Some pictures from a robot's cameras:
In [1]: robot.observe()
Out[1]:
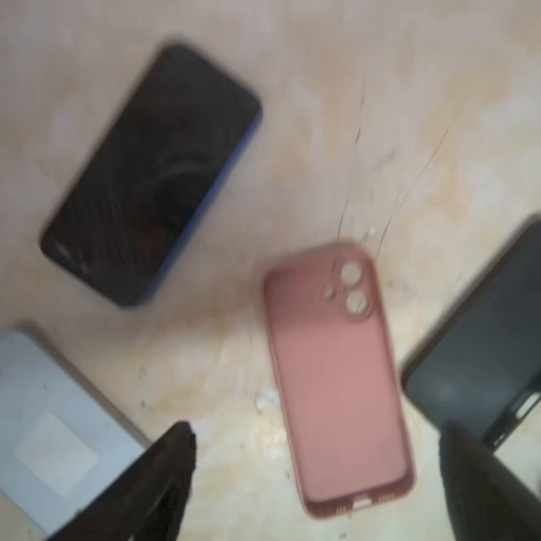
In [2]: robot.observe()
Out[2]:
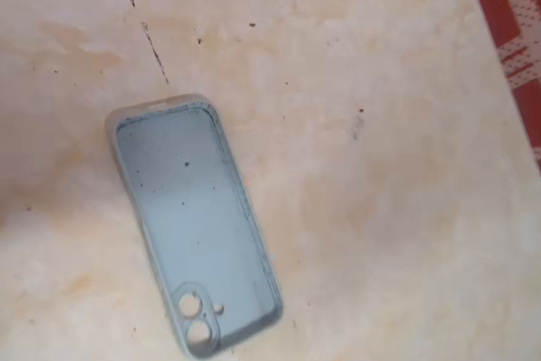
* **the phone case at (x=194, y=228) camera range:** 264 millimetres.
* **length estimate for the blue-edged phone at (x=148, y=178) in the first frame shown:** 146 millimetres.
